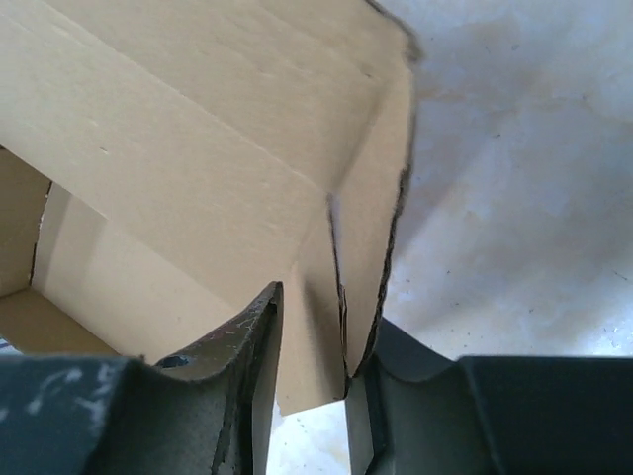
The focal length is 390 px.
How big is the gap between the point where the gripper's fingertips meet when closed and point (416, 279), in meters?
0.139

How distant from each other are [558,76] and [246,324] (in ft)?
0.724

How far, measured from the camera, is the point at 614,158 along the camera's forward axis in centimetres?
20.2

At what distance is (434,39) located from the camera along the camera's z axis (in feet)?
0.819

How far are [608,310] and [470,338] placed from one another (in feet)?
0.252

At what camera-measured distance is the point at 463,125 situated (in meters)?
0.243

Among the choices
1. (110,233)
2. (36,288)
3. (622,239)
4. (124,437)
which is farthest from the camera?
(36,288)

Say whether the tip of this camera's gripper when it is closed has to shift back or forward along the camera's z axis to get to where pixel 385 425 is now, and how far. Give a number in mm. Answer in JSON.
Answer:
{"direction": "back", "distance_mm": 95}

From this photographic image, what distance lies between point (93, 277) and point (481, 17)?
396mm

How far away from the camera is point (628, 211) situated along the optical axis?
200 millimetres

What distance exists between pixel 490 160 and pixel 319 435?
0.251 m

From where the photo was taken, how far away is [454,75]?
0.802ft

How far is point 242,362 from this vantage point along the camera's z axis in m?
0.075

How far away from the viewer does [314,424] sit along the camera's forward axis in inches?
12.82

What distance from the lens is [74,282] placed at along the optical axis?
40.1 cm

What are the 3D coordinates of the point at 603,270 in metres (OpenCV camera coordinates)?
(0.156, 0.016, 0.208)

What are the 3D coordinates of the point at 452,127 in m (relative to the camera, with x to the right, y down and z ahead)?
(0.087, -0.073, 0.247)

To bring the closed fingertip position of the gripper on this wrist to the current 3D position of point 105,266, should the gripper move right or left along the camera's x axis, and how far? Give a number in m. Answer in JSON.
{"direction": "left", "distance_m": 0.200}

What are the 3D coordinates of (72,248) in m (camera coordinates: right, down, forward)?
(-0.242, 0.008, 0.382)

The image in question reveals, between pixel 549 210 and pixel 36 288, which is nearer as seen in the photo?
pixel 549 210

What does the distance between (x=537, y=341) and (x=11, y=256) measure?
1.543 ft

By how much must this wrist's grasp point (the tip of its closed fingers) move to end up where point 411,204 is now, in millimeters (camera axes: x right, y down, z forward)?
(69, -45, 117)

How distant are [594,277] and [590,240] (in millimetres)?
20

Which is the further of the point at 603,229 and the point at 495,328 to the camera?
the point at 495,328

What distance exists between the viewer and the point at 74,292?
408 mm

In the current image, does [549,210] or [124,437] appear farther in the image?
[549,210]

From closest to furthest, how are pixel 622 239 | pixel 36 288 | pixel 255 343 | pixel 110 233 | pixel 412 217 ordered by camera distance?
pixel 255 343 < pixel 622 239 < pixel 412 217 < pixel 110 233 < pixel 36 288
